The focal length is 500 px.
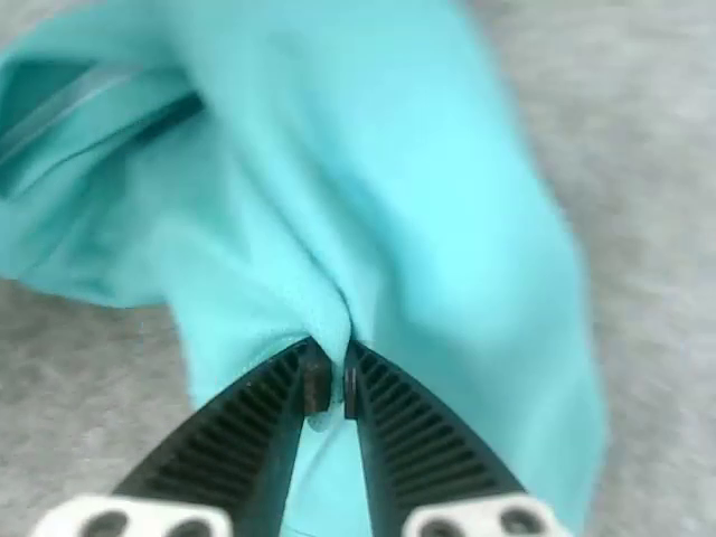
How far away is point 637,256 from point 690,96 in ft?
0.201

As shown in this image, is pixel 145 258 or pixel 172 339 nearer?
pixel 145 258

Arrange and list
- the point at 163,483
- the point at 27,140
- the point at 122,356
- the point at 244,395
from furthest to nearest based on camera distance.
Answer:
the point at 122,356 → the point at 27,140 → the point at 244,395 → the point at 163,483

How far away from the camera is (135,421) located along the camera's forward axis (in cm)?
18.5

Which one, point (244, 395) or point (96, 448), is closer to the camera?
point (244, 395)

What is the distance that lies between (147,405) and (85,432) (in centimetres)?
2.4

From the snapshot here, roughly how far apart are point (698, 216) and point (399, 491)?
17.8 cm

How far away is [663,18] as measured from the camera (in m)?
0.176

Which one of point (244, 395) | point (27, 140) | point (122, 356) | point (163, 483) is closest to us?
point (163, 483)

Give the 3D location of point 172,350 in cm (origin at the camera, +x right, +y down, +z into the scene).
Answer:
(-7.0, 2.9, 18.0)

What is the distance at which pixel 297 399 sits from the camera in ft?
0.365

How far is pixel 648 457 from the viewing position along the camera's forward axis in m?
0.223

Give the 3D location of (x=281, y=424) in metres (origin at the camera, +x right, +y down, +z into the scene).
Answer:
(-0.017, 0.031, 0.100)

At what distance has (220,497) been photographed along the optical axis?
0.081 m

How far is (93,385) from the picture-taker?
0.179 metres

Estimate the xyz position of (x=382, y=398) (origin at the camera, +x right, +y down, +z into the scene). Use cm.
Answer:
(0.3, 2.8, 10.8)

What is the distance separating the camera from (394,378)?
0.378 ft

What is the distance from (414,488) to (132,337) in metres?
0.130

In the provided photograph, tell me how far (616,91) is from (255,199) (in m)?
0.135

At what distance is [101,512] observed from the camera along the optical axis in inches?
2.77

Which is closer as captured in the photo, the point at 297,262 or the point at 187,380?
the point at 297,262

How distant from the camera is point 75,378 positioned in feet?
0.584

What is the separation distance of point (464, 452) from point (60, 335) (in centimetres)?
14.8
